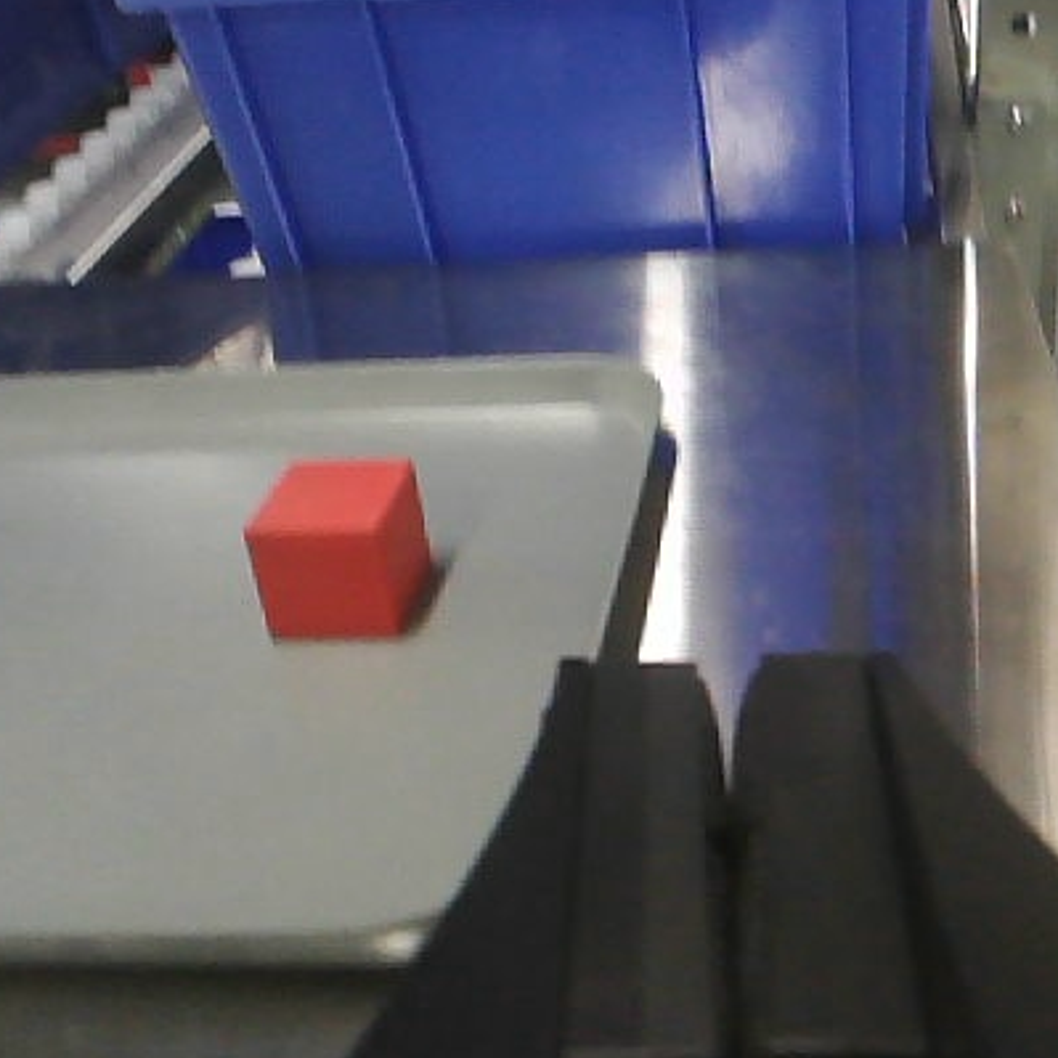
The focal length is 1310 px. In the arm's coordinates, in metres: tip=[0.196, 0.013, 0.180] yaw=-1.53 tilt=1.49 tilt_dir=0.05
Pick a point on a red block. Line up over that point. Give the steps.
Red block: pixel (343, 550)
Spot straight below the gripper: (728, 714)
Gap right in the picture ≈ -0.110 m
Gap up in the picture ≈ 0.194 m
Picture right, in the arm's axes = (cos(yaw), sin(yaw)) = (cos(-1.53), sin(-1.53)) = (0.041, -0.999)
Picture up, in the arm's axes = (-sin(yaw), cos(yaw)) = (0.999, 0.041)
Move = gap right × picture right + gap up × picture up = -0.110 × (0.041, -0.999) + 0.194 × (0.999, 0.041) = (0.189, 0.118) m
Target = tip + move = (0.196, 0.013) + (0.189, 0.118) = (0.385, 0.131) m
Length of the move = √(0.189² + 0.118²) = 0.223 m
Lined up before moving (within 0.02 m)? 0.223 ≥ 0.02, so no
